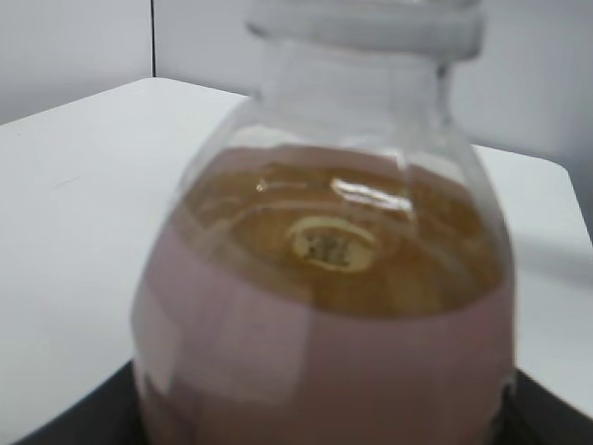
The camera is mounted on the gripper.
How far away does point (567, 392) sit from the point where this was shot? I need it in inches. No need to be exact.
Around 8in.
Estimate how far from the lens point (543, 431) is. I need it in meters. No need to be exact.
Around 0.07m.
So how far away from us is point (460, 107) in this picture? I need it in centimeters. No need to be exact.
Around 50cm.
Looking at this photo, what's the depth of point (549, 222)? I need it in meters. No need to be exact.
Around 0.36m.
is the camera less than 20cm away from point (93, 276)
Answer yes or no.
No.
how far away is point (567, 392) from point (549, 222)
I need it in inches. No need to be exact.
Around 7in.
